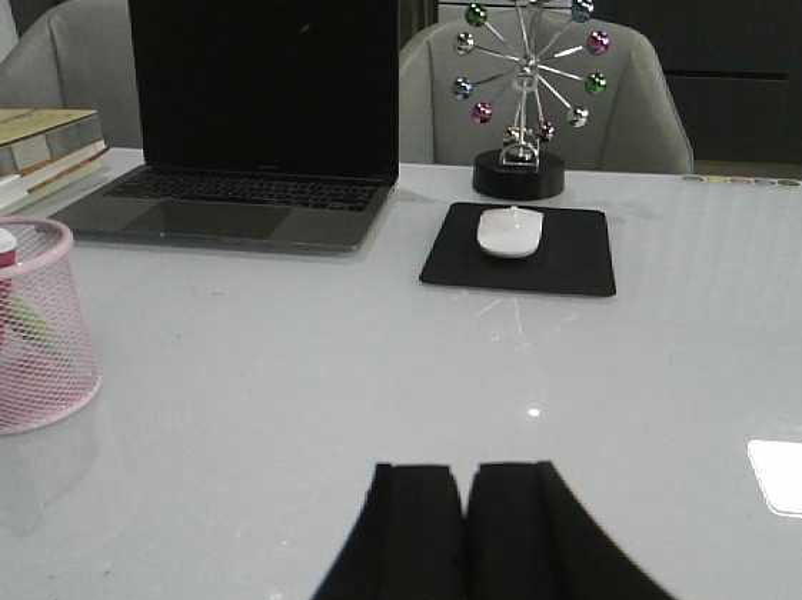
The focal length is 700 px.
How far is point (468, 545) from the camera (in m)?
0.10
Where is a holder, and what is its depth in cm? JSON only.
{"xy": [42, 326], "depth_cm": 39.0}
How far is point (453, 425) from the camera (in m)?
0.42
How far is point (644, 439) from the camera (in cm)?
41.0
